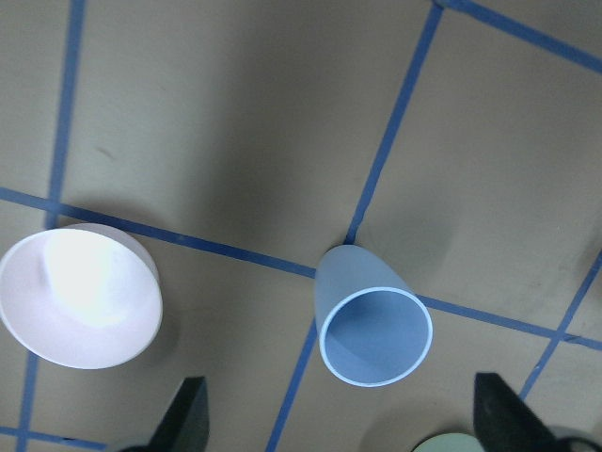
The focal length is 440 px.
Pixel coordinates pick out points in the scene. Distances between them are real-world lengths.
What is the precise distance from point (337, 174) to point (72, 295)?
9.69 inches

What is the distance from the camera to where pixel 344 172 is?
360 mm

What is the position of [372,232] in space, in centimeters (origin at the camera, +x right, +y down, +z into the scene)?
(6.1, 0.4, 38.2)

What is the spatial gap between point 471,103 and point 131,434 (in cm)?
43.9

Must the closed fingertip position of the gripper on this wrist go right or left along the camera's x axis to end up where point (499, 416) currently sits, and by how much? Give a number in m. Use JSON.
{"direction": "right", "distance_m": 0.044}

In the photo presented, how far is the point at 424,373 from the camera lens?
0.442 meters

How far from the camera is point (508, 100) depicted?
13.90 inches

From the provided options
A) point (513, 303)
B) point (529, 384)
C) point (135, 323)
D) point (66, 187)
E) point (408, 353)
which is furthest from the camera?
point (529, 384)

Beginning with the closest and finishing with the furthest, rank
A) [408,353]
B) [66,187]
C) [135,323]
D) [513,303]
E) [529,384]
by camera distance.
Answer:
[408,353] < [66,187] < [135,323] < [513,303] < [529,384]

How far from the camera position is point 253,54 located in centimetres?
32.1

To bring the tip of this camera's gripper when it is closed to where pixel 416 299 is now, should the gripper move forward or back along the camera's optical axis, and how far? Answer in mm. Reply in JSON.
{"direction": "forward", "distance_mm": 131}

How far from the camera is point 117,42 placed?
1.014 feet

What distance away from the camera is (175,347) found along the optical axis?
1.316 feet

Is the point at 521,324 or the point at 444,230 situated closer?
the point at 444,230

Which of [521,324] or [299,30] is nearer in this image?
[299,30]

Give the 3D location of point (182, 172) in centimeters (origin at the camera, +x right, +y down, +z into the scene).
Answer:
(-9.6, -4.4, 34.6)

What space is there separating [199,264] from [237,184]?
78 millimetres

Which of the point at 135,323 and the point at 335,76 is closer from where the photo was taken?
the point at 335,76

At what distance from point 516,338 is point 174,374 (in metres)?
0.338

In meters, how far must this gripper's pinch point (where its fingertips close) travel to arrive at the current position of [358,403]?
0.315

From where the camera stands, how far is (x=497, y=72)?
344mm

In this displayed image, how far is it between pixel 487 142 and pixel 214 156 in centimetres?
22.5

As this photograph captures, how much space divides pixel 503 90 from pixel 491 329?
227 mm

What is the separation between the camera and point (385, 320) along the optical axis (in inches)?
13.85

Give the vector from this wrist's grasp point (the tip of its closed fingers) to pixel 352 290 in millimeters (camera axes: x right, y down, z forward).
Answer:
(20, -16, 130)

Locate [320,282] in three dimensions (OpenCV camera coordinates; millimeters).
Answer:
(14, 44, 354)

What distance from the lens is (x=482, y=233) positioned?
1.289ft
